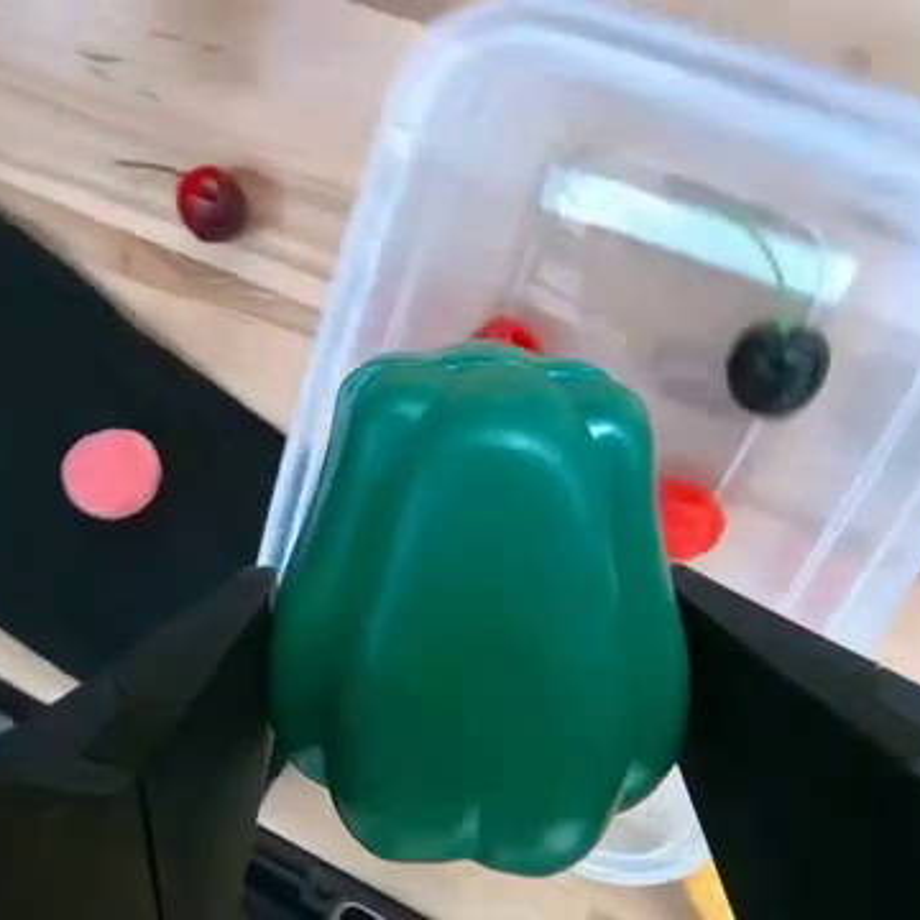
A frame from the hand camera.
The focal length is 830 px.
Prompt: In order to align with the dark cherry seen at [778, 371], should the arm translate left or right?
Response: Right

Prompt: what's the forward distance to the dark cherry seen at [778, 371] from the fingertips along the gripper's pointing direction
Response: 10.6 cm

